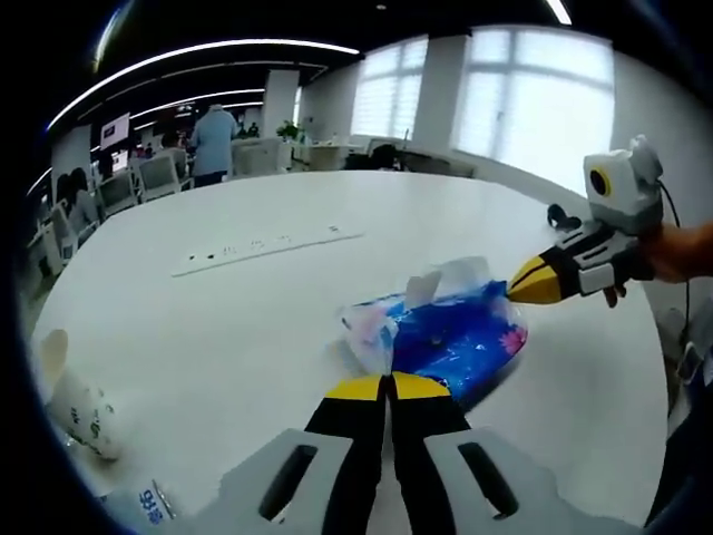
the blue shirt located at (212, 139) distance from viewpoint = 155.8 centimeters
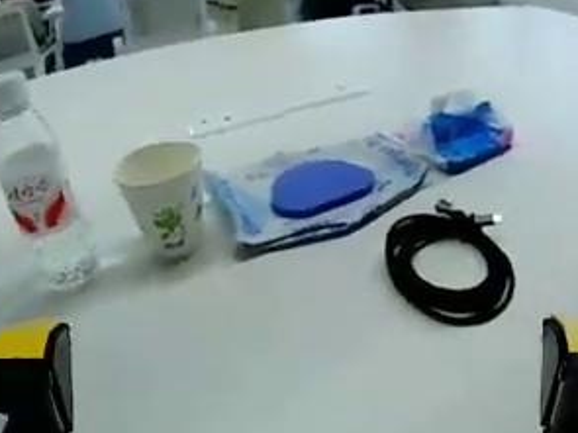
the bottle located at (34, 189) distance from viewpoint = 25.6 centimeters
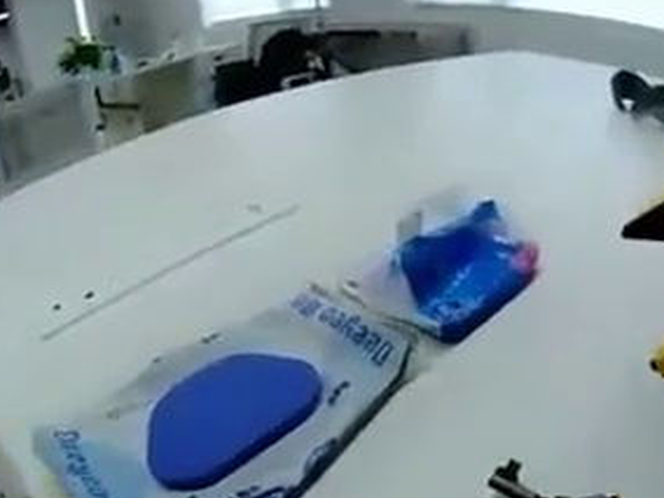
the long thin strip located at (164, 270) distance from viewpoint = 44.3 centimeters
